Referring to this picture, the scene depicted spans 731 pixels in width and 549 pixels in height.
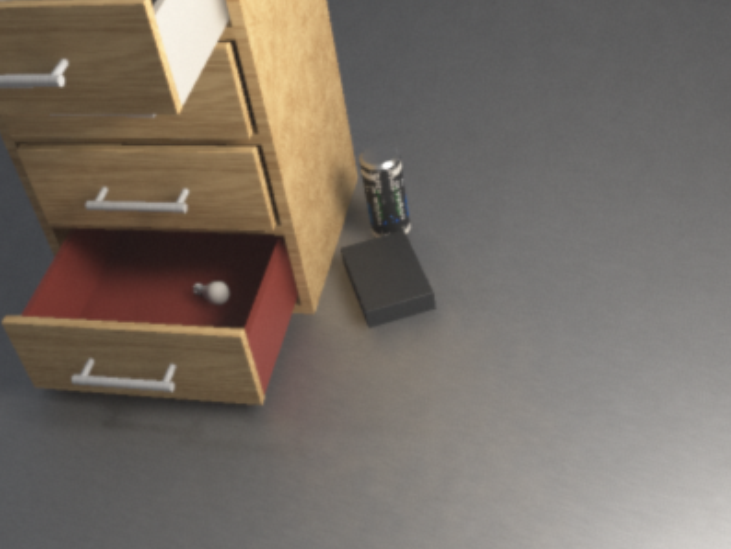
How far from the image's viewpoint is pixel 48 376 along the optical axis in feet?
4.323

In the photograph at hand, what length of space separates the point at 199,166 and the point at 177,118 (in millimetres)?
68

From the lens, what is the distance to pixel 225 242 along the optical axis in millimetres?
1491

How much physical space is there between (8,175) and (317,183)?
61.0 centimetres

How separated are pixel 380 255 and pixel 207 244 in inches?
9.98

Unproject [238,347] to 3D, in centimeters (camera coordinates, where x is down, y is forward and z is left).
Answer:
(8.1, 120.4, 14.2)

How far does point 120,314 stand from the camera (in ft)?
4.640

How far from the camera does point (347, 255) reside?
1.419m

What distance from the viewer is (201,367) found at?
1243mm

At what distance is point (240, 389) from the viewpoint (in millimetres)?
1257

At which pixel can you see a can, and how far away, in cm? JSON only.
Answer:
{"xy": [383, 190], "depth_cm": 140.3}

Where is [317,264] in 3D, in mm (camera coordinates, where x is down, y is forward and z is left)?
(-13, 1396, 62)

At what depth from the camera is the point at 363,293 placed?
4.470ft

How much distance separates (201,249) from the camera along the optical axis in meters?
1.487
